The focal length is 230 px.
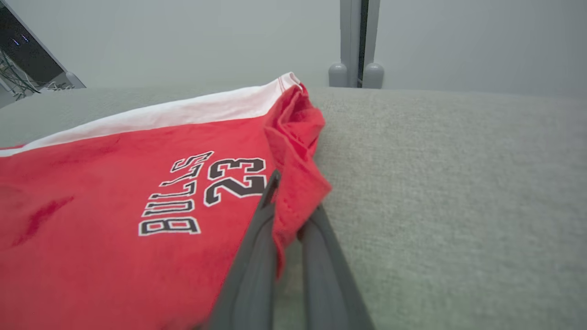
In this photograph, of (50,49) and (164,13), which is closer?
(164,13)

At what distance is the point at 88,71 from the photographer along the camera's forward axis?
2.418 ft

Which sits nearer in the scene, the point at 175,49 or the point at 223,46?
the point at 223,46

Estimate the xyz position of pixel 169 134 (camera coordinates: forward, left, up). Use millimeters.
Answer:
(161, 89, 21)

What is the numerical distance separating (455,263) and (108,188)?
0.590 ft

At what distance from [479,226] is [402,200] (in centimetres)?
3.4

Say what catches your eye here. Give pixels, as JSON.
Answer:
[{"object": "red hem", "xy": [293, 151]}]

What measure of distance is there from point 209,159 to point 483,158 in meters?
0.161

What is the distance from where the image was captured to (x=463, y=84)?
15.98 inches

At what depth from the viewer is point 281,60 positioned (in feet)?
1.595

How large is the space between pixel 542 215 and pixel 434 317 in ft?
0.246

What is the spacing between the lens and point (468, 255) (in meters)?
0.093

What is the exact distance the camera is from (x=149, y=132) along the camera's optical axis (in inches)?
6.44

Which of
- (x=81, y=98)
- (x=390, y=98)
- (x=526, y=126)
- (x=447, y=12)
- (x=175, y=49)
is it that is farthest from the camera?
(x=175, y=49)

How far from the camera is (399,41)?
0.388m

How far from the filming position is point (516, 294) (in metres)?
0.081

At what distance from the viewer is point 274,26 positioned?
435 mm

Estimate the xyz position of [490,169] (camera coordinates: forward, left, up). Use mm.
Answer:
(120, -110, -3)
